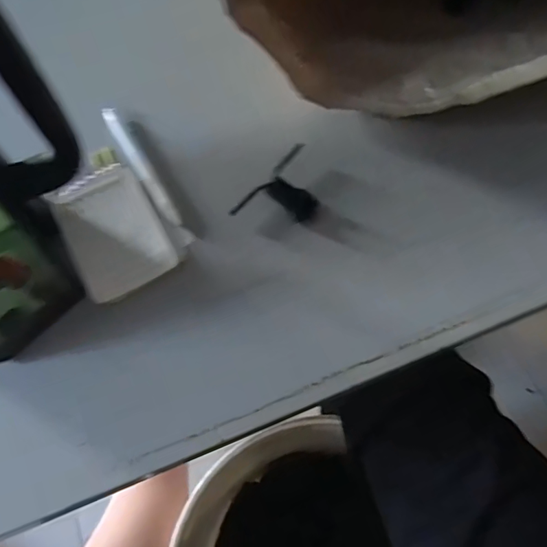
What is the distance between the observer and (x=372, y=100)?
43.2cm

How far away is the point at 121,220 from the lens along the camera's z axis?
0.40 m

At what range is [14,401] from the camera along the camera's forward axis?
0.35 m

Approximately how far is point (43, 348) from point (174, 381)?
0.10 meters

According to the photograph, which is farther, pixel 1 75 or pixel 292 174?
pixel 292 174

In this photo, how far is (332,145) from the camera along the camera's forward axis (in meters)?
0.42

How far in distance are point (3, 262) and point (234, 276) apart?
155 millimetres

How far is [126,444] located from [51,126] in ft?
0.71

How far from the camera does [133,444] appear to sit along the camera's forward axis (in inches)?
13.23

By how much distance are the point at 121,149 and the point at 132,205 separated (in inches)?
2.37

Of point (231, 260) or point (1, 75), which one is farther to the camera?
point (231, 260)

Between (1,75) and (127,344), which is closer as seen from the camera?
(1,75)

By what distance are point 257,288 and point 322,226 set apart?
0.237ft

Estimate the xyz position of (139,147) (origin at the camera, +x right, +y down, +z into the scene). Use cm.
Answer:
(-11.5, -10.8, 42.9)

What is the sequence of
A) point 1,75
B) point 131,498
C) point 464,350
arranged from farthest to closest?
1. point 464,350
2. point 131,498
3. point 1,75

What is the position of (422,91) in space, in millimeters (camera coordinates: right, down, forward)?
(130, -158, 435)

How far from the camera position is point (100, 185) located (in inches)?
16.13

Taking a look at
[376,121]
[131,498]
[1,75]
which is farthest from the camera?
[131,498]

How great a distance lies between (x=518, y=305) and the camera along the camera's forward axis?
0.36 meters

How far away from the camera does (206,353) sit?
0.36 m

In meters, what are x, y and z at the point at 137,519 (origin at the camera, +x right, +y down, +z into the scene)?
(-0.143, 0.258, 0.524)

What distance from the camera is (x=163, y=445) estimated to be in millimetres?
335

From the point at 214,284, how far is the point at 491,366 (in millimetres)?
669
